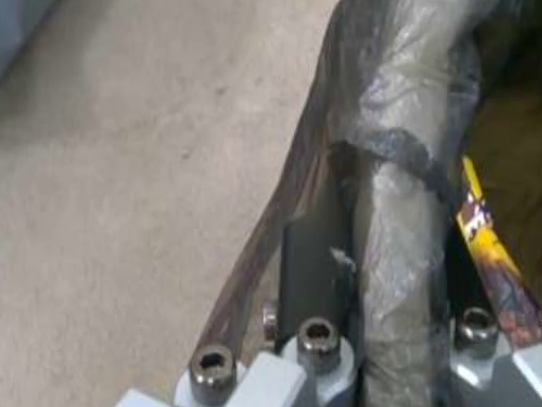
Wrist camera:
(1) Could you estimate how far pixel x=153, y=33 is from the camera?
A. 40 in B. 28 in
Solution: B
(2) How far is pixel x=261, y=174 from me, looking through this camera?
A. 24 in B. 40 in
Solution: A
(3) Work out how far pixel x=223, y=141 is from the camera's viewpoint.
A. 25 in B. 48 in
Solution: A
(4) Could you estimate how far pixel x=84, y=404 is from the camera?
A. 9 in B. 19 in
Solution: B
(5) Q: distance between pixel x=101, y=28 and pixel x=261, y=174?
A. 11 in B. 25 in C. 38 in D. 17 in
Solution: A
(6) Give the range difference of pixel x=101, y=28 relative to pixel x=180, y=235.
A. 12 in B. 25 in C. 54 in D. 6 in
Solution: D
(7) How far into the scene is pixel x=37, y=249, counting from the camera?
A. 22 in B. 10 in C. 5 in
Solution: A
